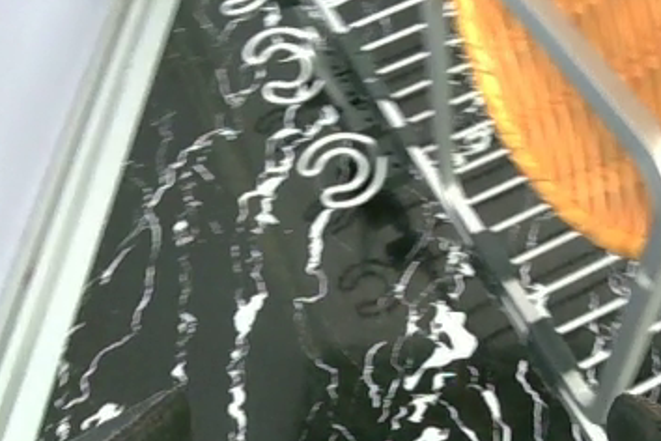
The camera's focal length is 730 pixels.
Q1. To reach the dish rack located at [592, 312] from the image centre, should the gripper move towards or away from the image's left edge?
A1. away from

Q2. If only the left half of the picture were blacked out, would the dish rack located at [592, 312] be mostly blacked out too?
A2. no

